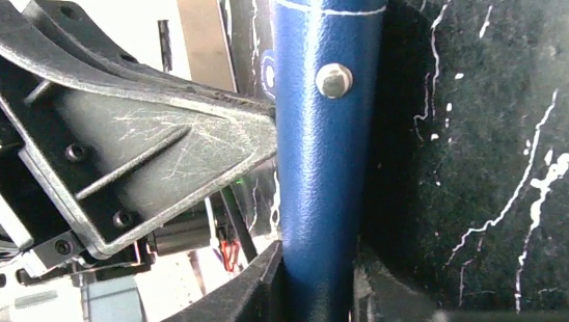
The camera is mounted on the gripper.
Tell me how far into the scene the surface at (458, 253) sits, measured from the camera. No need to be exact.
Roughly 103 mm.

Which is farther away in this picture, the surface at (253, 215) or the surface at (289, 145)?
The surface at (253, 215).

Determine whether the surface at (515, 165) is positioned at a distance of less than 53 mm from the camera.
No.

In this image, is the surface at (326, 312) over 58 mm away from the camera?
Yes.

